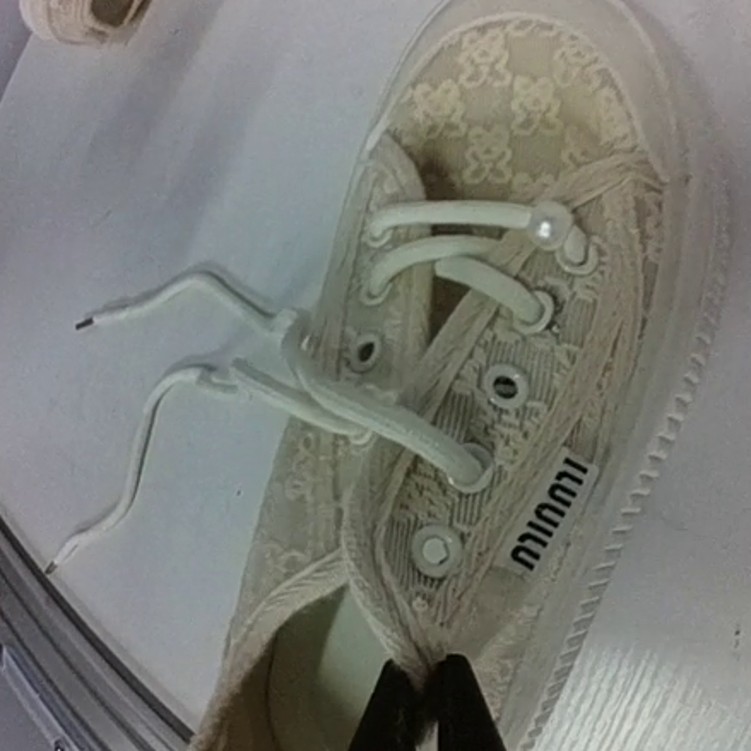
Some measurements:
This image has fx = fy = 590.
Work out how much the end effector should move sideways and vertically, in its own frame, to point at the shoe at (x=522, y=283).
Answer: Right: 0.6 in / up: 2.1 in
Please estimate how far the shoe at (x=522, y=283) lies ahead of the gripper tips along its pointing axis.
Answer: 1.9 in
